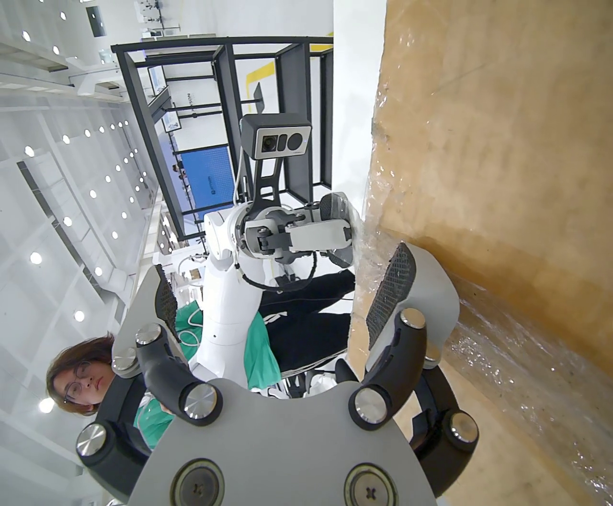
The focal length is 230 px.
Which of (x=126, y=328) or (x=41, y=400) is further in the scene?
(x=41, y=400)

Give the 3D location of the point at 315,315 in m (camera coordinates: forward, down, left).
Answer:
(0.891, 0.262, -0.093)

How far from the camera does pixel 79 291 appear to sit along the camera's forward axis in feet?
12.82

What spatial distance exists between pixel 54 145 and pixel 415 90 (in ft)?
19.02

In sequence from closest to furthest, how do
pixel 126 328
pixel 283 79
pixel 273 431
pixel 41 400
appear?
pixel 273 431, pixel 126 328, pixel 283 79, pixel 41 400

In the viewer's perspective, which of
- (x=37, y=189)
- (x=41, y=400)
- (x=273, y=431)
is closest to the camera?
(x=273, y=431)

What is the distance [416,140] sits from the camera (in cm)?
7.6

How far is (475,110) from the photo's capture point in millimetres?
57

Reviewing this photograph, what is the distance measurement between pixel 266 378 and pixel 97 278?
16.862 ft

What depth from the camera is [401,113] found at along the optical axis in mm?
78

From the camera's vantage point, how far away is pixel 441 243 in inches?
3.28

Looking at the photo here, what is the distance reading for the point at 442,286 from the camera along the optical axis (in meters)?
0.07

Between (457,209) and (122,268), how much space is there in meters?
6.26

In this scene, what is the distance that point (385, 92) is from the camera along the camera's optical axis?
0.08 metres

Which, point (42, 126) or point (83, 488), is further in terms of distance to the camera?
point (42, 126)

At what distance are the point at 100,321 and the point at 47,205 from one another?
2.21 meters

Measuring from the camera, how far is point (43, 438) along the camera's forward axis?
8.483 ft

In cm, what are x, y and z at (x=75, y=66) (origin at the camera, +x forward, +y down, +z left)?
(386.2, -334.3, 388.9)

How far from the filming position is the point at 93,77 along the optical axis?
161.58 inches

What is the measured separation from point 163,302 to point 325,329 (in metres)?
0.83

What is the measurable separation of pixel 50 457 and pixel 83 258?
304.5cm

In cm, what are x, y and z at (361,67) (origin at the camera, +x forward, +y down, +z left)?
(28.2, -23.4, -9.3)

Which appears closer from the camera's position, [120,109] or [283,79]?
[283,79]
